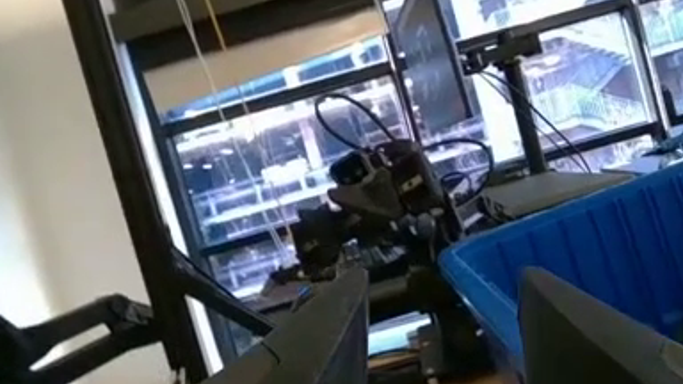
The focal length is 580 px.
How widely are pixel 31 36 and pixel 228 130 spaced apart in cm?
128.1

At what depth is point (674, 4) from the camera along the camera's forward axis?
3634 millimetres

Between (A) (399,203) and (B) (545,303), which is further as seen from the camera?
(A) (399,203)

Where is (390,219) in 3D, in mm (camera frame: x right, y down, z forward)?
(52, 28, 592)

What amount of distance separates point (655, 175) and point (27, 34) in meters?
3.932

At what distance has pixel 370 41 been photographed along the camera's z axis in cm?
369.5

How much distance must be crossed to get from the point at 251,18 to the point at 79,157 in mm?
1365

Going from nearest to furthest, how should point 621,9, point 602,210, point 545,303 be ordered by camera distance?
point 545,303, point 602,210, point 621,9

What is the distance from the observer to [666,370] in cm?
6.3

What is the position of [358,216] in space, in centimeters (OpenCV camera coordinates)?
(1.9, 2.5, 59.6)

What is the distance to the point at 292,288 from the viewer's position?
1.306 metres

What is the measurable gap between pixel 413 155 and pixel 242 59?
3345 mm

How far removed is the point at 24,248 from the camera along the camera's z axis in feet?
11.753

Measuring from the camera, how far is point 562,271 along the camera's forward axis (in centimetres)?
54.1

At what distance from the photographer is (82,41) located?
74.1cm

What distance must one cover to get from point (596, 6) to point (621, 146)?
3.090ft

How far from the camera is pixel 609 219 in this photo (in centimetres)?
53.9

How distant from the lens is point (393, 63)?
3685 mm

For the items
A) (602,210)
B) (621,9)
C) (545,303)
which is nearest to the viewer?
(545,303)

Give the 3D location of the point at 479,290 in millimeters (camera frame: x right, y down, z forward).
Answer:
(94, 67, 383)

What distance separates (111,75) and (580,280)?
1.968 feet

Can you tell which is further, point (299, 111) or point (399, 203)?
point (299, 111)

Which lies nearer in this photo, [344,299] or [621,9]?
[344,299]
